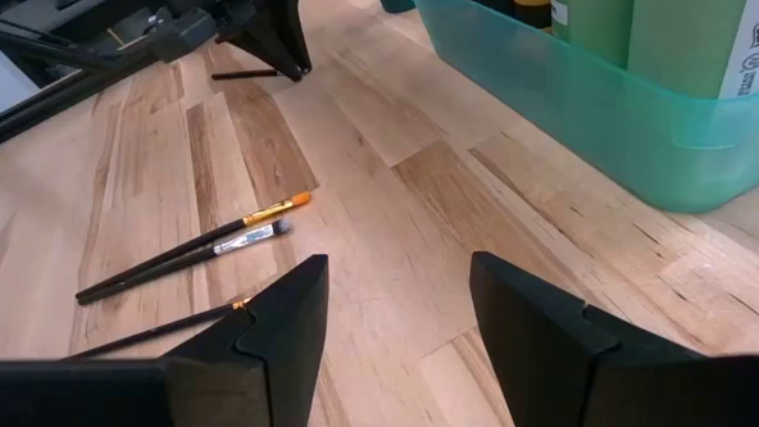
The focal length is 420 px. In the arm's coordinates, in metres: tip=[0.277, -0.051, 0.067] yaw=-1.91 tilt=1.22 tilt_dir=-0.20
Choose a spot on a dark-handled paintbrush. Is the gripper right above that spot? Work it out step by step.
Dark-handled paintbrush: pixel (277, 228)
Going straight down, the gripper lands at: (470, 388)
Gap right in the image ~ -0.098 m
Gap up in the image ~ 0.110 m
Image right, in the arm's axes = (cos(yaw), sin(yaw)) = (cos(-1.91), sin(-1.91)) = (-0.333, -0.943)
Image up, in the arm's axes = (-sin(yaw), cos(yaw)) = (0.943, -0.333)
Move = gap right * image right + gap up * image up = -0.098 * (-0.333, -0.943) + 0.110 * (0.943, -0.333) = (0.136, 0.056) m
New position = tip + move = (0.277, -0.051) + (0.136, 0.056) = (0.413, 0.005) m
Distance to move = sqrt(0.136**2 + 0.056**2) = 0.147 m
Lined up (within 0.02 m)? 0.147 >= 0.02, so no
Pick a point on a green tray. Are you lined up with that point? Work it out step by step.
Green tray: pixel (680, 145)
Going straight down, the gripper lands at: (470, 388)
Gap right in the image ~ 0.097 m
Gap up in the image ~ 0.055 m
Image right, in the arm's axes = (cos(yaw), sin(yaw)) = (cos(-1.91), sin(-1.91)) = (-0.333, -0.943)
Image up, in the arm's axes = (-sin(yaw), cos(yaw)) = (0.943, -0.333)
Move = gap right * image right + gap up * image up = 0.097 * (-0.333, -0.943) + 0.055 * (0.943, -0.333) = (0.020, -0.110) m
New position = tip + move = (0.277, -0.051) + (0.020, -0.110) = (0.297, -0.161) m
Distance to move = sqrt(0.020**2 + (-0.110)**2) = 0.112 m
Lined up (within 0.02 m)? 0.112 >= 0.02, so no
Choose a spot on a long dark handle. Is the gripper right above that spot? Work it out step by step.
Long dark handle: pixel (221, 232)
Going straight down, the gripper lands at: (470, 388)
Gap right in the image ~ -0.142 m
Gap up in the image ~ 0.119 m
Image right, in the arm's axes = (cos(yaw), sin(yaw)) = (cos(-1.91), sin(-1.91)) = (-0.333, -0.943)
Image up, in the arm's axes = (-sin(yaw), cos(yaw)) = (0.943, -0.333)
Move = gap right * image right + gap up * image up = -0.142 * (-0.333, -0.943) + 0.119 * (0.943, -0.333) = (0.160, 0.094) m
New position = tip + move = (0.277, -0.051) + (0.160, 0.094) = (0.437, 0.043) m
Distance to move = sqrt(0.160**2 + 0.094**2) = 0.186 m
Lined up (within 0.02 m)? 0.186 >= 0.02, so no
